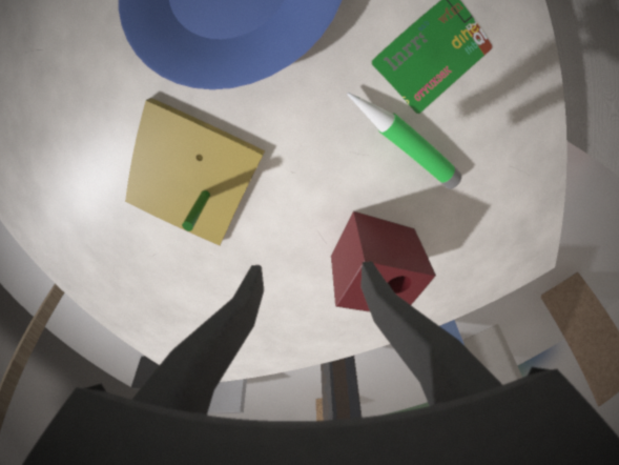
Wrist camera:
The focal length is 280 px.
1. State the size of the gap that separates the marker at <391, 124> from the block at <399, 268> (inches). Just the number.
2.0
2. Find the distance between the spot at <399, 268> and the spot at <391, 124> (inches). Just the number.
4.0
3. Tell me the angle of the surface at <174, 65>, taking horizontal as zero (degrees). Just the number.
25
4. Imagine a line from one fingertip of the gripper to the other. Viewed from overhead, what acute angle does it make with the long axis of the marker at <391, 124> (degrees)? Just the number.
35
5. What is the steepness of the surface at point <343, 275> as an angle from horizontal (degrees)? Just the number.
90
